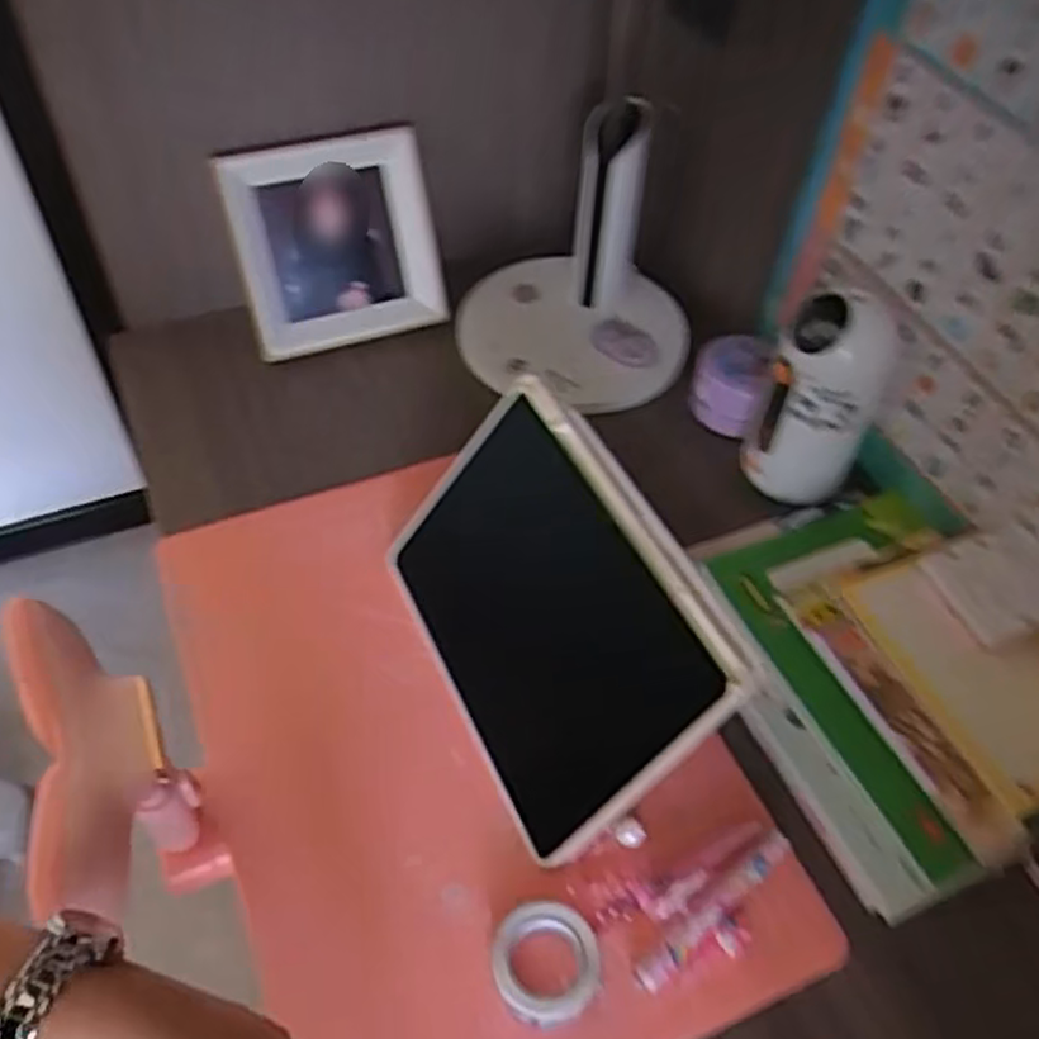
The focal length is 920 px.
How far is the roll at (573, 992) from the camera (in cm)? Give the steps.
Edge pixels: (546, 900), (546, 1029)
True size parallel to the image plane ≈ 7.2 cm
Apparent size = 1029 - 900 = 129 px
Distance = focal length · true size / apparent size = 920 · 7.2 / 129 = 51.3 cm
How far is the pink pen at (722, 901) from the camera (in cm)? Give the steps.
Edge pixels: (783, 836), (642, 987)
True size parallel to the image plane ≈ 12.0 cm
Apparent size = √((783 - 642)² + (987 - 836)²) = 207 px
Distance = focal length · true size / apparent size = 920 · 12.0 / 207 = 53.3 cm
